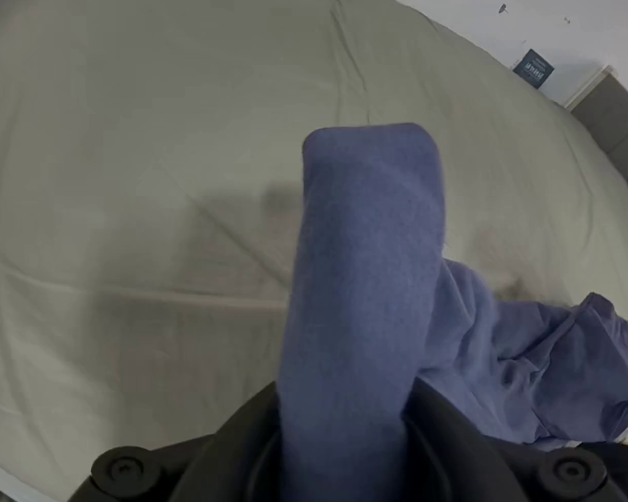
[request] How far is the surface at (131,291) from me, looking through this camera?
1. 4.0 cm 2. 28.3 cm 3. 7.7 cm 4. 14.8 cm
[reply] 4. 14.8 cm
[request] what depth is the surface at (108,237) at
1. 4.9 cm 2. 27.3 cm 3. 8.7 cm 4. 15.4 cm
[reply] 4. 15.4 cm
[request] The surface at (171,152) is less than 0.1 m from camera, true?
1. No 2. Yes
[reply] 1. No
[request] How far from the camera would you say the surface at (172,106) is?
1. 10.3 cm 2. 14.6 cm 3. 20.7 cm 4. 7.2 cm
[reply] 3. 20.7 cm
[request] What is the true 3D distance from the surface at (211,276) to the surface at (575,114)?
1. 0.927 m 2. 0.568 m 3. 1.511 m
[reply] 3. 1.511 m
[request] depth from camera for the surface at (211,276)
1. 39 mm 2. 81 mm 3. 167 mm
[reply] 3. 167 mm
